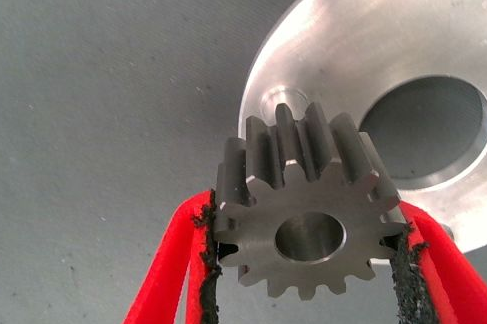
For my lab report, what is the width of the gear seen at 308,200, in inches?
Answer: 1.5 in
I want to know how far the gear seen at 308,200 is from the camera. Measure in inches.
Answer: 3.1 in
